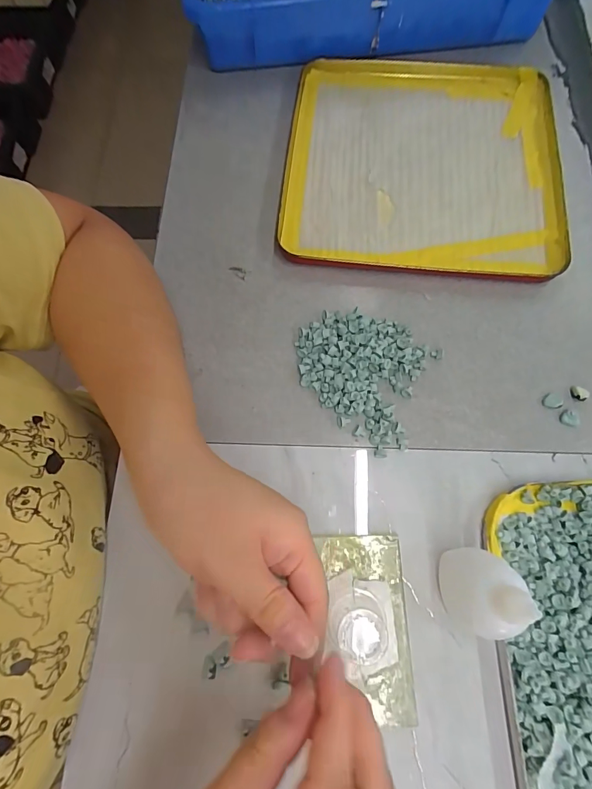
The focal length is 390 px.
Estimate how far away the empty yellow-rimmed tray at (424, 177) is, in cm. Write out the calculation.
Opposite edges: (282, 179), (563, 179)
Real span ≈ 25.6 cm
Span in the image = 563 − 282 = 281 px
Distance = focal length × real span ÷ span in the image = 390 × 25.6 ÷ 281 = 35.5 cm
